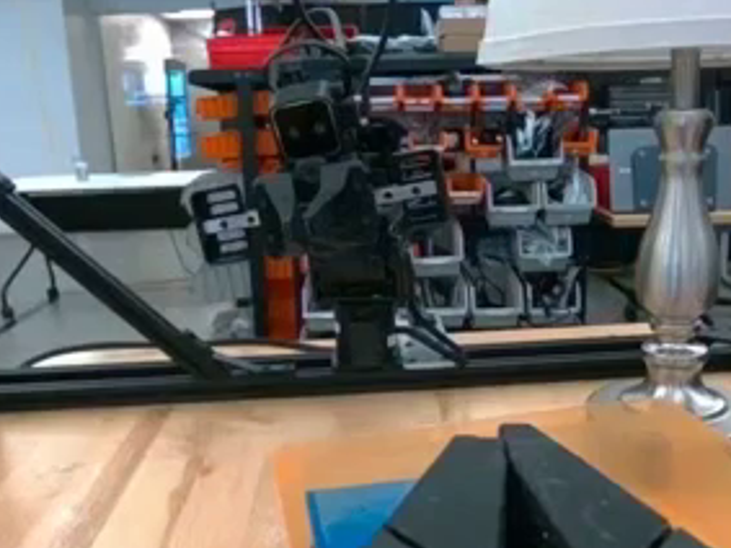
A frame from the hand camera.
[request] Check if the spot at (x=502, y=96) is closer to camera than the spot at (x=484, y=513). (Y/N)
[reply] N
[request] distance from camera to the spot at (x=528, y=306)? No need to be exact. Reply in plain English.
[reply] I'd estimate 8 feet.
[request] What distance is the spot at (x=1, y=52) from the camera at? No need to be exact. Reply in plain English.
[reply] Roughly 17 feet from the viewpoint.
